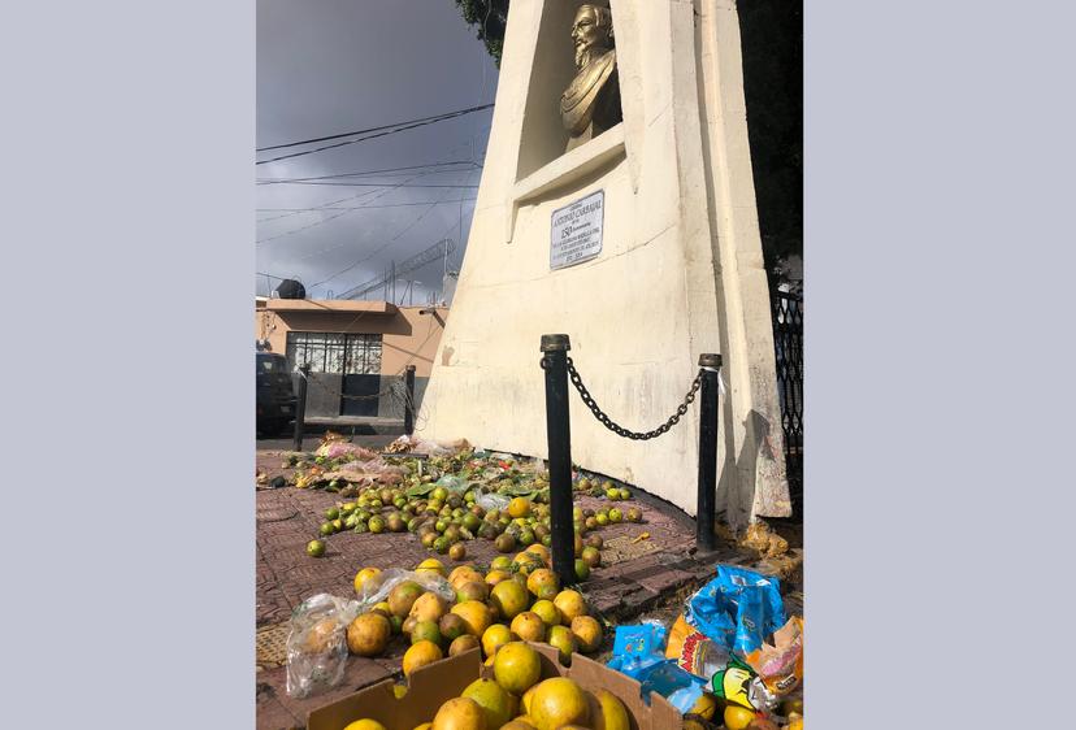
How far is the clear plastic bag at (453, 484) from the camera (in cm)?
552.3
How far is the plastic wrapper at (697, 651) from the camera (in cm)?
228.7
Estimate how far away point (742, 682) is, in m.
2.006
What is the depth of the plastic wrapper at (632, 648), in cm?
237.3
